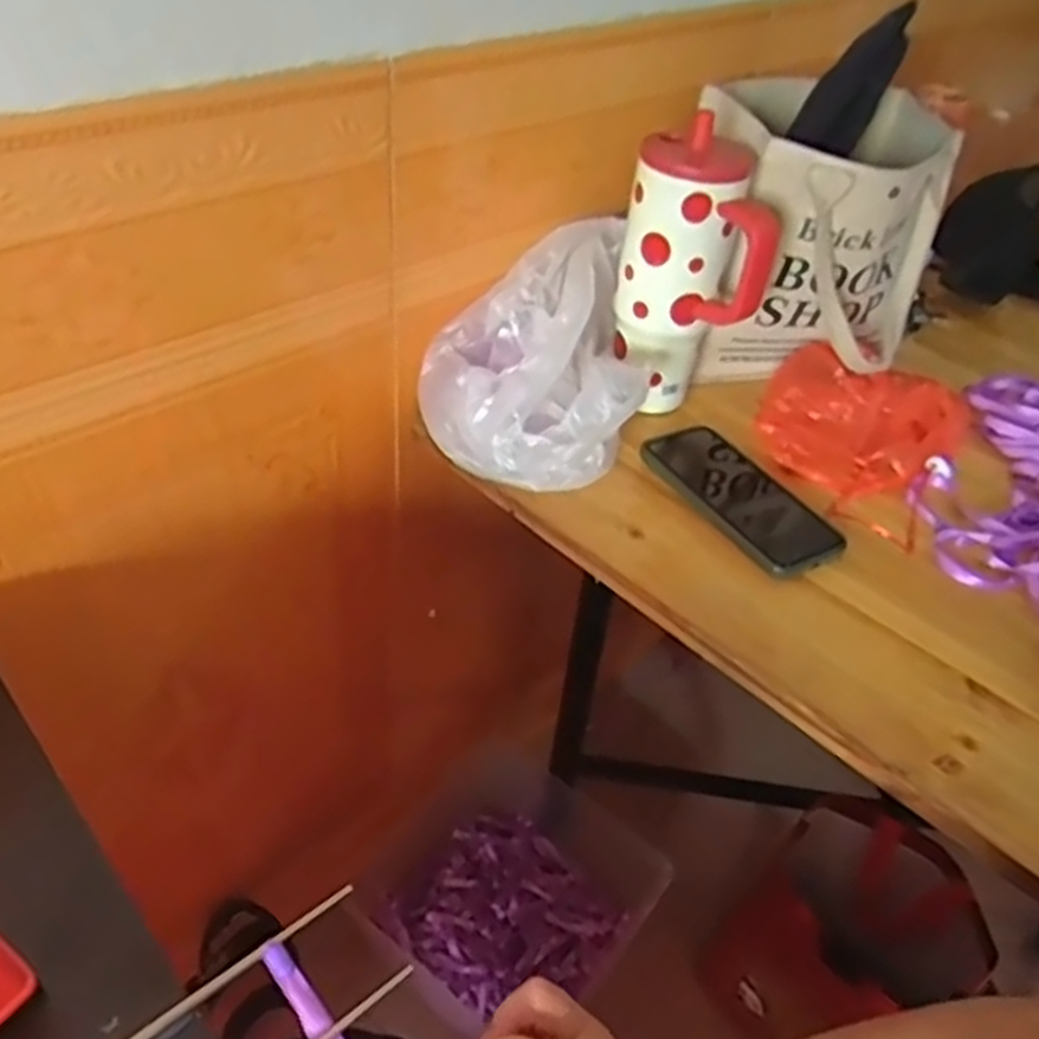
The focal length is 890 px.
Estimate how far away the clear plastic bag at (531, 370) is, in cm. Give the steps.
Endpoints: (559, 226), (559, 492)
True span: about 20.5 cm
Apparent span = 492 - 226 = 266 px
Depth = focal length * true span / apparent span = 890 * 20.5 / 266 = 68.6 cm
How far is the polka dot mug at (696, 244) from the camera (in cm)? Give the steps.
Endpoints: (710, 110), (656, 415)
True span: about 24.4 cm
Apparent span = sqrt((710 - 656)^2 + (415 - 110)^2) = 310 px
Depth = focal length * true span / apparent span = 890 * 24.4 / 310 = 70.1 cm
